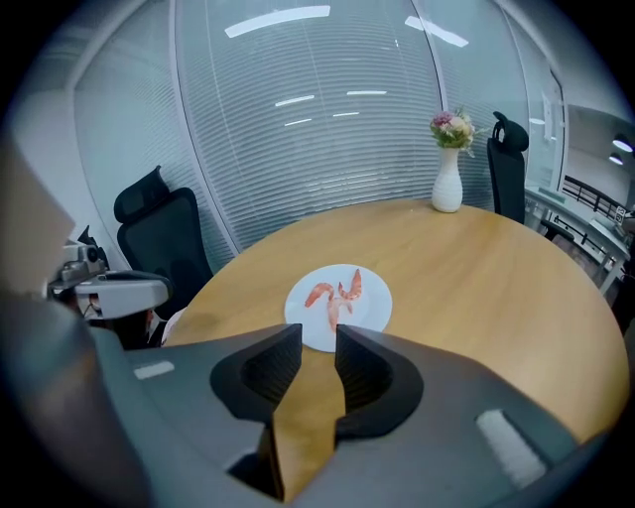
Q: Give me the range from the camera to the plate seen at (369, 313). [mm] Number only.
A: 185
Q: So how far is the plate seen at (369, 313) from the point at (318, 119)? [mm] Number only.
A: 616
Q: camera to the point at (223, 256) distance pls
[mm] Number only.
A: 701
Q: Determine whether the point at (212, 204) or the point at (360, 368) is closer to the camera.
A: point at (360, 368)
Q: Estimate how far from the lens the point at (318, 119) is. [mm] Number only.
A: 434
